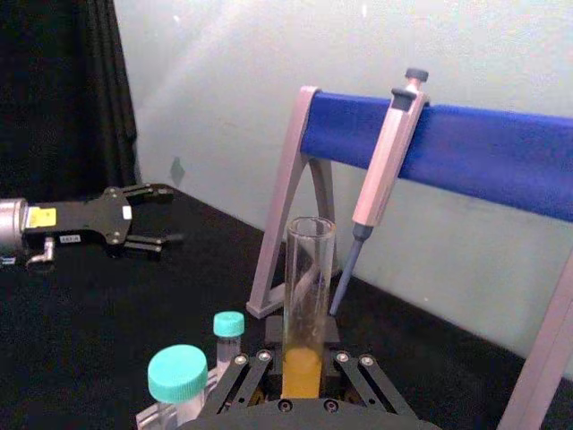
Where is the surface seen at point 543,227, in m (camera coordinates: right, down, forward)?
(0.269, 0.013, 0.361)

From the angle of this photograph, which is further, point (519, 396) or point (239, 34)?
point (239, 34)

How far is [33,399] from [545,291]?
0.517 metres

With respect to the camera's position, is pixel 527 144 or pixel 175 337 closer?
pixel 527 144

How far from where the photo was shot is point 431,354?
1.306 ft

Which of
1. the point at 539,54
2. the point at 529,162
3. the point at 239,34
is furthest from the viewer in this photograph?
the point at 239,34

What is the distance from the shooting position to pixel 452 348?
40.7cm

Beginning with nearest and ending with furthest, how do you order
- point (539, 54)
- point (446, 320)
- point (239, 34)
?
point (539, 54)
point (446, 320)
point (239, 34)

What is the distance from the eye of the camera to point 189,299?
46.6 cm

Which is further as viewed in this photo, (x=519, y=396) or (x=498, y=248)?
(x=498, y=248)

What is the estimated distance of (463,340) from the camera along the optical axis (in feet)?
1.375

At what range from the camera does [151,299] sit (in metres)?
0.462

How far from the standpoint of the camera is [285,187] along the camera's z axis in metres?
0.404

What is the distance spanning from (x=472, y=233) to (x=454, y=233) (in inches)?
0.80

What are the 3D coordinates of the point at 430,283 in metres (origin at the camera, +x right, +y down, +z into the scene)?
(0.193, 0.090, 0.463)

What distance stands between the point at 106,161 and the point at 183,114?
1.010 feet

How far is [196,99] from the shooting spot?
2.380 ft

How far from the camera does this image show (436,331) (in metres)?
0.434

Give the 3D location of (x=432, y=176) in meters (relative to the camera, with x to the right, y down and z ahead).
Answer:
(0.126, -0.033, 0.299)

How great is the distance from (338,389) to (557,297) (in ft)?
0.647

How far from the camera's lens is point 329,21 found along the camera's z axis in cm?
47.0

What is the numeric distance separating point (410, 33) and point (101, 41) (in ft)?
2.535

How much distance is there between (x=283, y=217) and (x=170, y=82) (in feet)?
1.729
